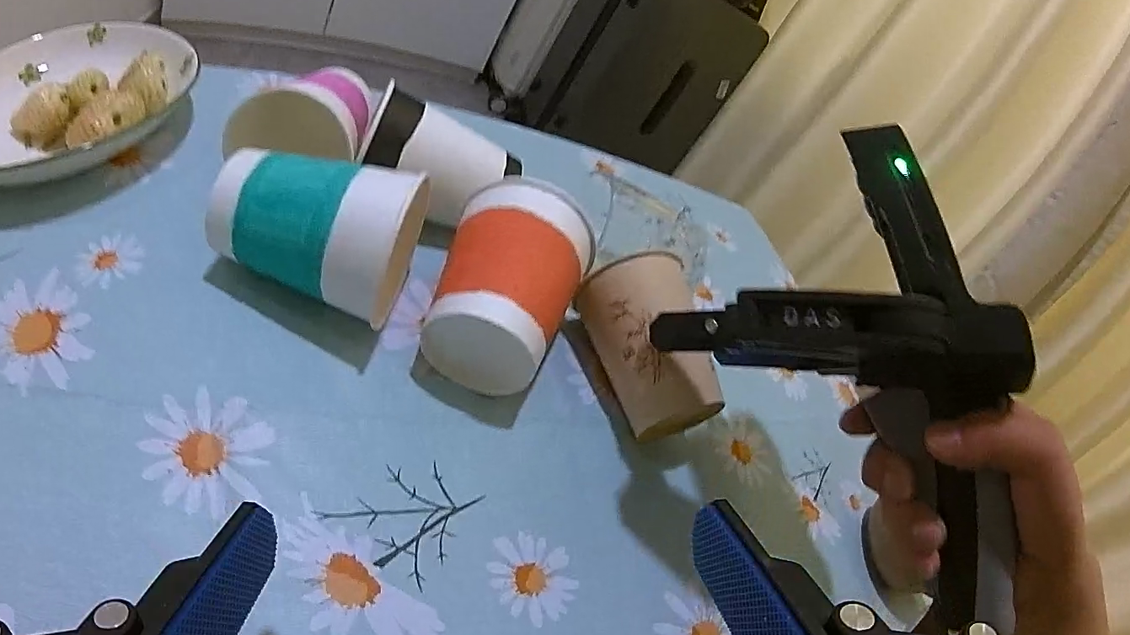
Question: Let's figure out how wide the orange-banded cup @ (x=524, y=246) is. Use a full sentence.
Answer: The width of the orange-banded cup @ (x=524, y=246) is 6.0cm.

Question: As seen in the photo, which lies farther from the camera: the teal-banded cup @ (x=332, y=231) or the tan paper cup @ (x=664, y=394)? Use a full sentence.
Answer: Of the teal-banded cup @ (x=332, y=231) and the tan paper cup @ (x=664, y=394), the one with the larger depth is the tan paper cup.

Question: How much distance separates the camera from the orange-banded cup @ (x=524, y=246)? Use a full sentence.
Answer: From the look of it, the orange-banded cup @ (x=524, y=246) is 23.5cm from the camera.

